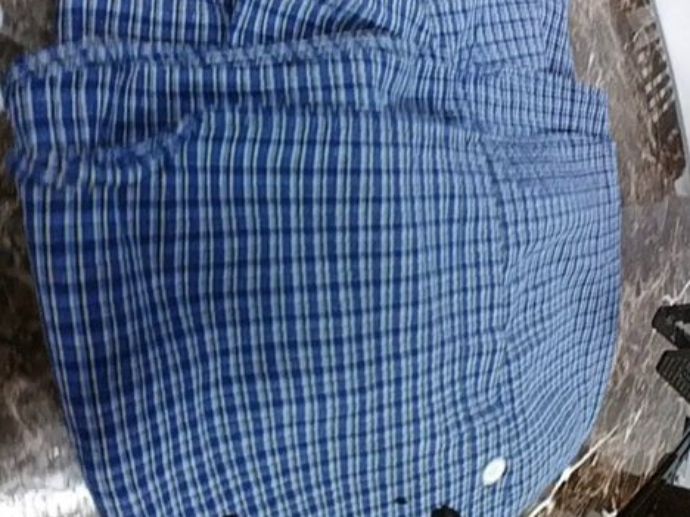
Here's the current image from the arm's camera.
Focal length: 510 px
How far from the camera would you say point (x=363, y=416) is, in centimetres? 16.3cm
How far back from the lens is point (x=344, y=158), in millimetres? 150mm
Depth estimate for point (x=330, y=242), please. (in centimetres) 15.1cm
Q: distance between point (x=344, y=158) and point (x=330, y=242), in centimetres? 2.6cm
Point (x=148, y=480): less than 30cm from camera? yes
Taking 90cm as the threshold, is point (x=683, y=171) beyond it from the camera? no
